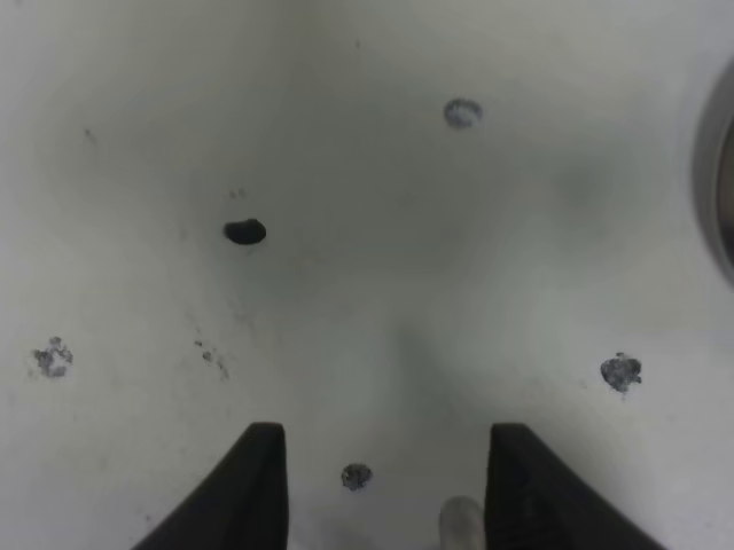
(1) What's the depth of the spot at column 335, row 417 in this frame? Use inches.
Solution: 7.7 inches
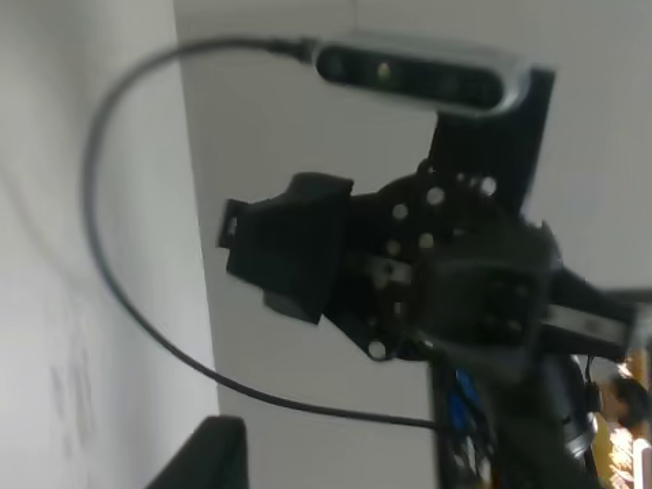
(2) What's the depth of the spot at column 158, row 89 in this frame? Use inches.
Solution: 28.3 inches
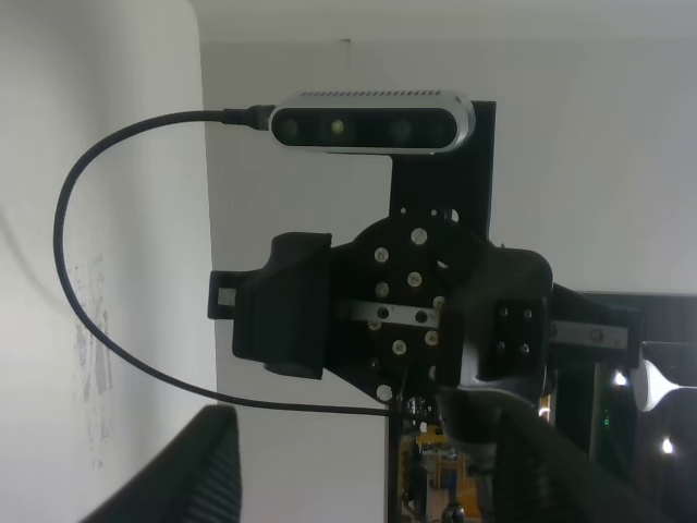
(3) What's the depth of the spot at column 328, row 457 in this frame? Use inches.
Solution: 38.5 inches
